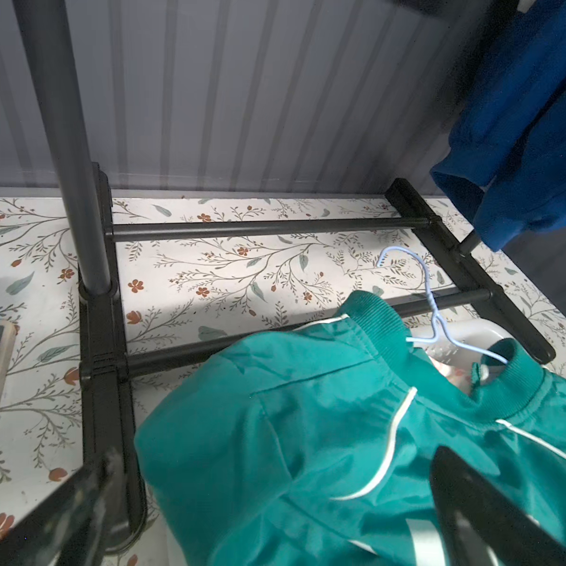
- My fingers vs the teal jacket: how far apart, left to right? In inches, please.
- 0.9 in right, approximately.
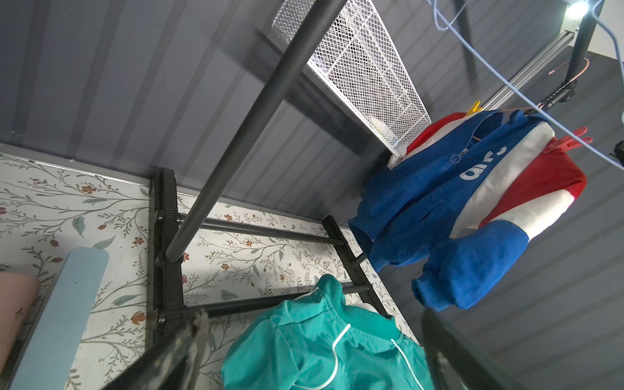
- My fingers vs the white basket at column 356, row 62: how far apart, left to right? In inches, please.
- 2.7 in right, approximately.
